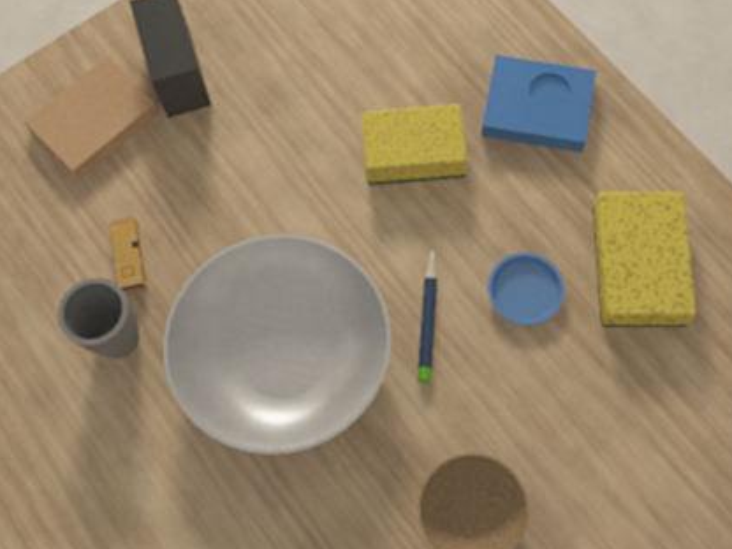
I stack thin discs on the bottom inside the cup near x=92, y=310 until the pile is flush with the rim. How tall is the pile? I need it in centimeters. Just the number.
7

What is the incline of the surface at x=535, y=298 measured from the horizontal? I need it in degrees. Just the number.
0

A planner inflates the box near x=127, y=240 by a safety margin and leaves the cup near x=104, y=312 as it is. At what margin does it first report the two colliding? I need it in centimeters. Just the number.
2

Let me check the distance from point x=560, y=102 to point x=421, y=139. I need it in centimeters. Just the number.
13

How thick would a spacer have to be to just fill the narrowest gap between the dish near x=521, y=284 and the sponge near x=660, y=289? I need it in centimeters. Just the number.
3

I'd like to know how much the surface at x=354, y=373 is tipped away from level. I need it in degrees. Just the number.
38

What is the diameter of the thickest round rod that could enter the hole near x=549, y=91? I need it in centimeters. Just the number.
4

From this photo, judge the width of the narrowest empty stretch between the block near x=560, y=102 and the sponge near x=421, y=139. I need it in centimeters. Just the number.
2

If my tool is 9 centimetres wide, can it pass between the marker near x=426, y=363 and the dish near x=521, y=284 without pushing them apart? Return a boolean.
false

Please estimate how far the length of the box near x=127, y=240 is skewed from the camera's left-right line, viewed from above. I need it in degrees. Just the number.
78

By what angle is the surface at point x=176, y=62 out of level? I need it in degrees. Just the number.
1

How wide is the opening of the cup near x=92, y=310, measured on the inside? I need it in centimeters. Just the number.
5

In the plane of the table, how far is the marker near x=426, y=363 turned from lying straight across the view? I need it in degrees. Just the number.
85

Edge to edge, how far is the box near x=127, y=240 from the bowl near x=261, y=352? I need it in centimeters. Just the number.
5

